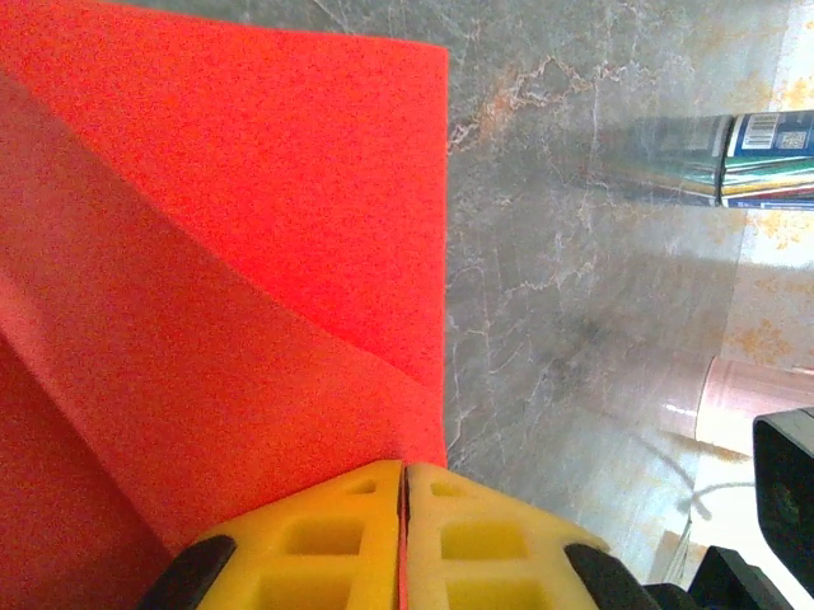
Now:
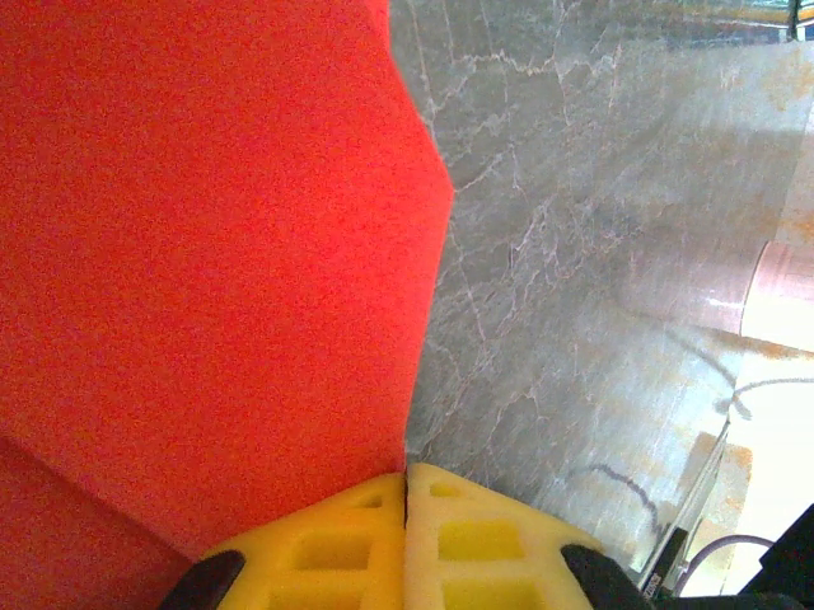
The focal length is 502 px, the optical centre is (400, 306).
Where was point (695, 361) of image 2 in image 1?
[658, 464]
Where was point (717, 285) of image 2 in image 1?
[674, 393]
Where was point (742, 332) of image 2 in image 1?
[696, 437]
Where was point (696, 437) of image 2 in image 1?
[661, 536]
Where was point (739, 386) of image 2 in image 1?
[698, 488]
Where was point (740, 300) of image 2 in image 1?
[694, 408]
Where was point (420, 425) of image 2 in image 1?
hidden
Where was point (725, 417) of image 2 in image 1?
[687, 517]
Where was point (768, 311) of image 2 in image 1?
[719, 418]
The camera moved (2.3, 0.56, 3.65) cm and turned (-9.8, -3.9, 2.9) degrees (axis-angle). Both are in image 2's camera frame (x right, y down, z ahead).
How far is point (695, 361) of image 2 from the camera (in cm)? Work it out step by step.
In image 1: (658, 464)
Lens distortion: small
Without the rotation = (658, 464) rotated by (9.8, 3.9, -2.9) degrees = (698, 364)
Disparity in x = 698 - 695 = 3 px, too small to triangulate
Estimated depth ~ 31.7 cm
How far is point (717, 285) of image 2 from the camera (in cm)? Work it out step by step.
In image 1: (674, 393)
Lens distortion: small
Without the rotation = (674, 393) rotated by (9.8, 3.9, -2.9) degrees = (718, 293)
Disparity in y = 293 - 285 = 8 px, too small to triangulate
Estimated depth ~ 31.0 cm
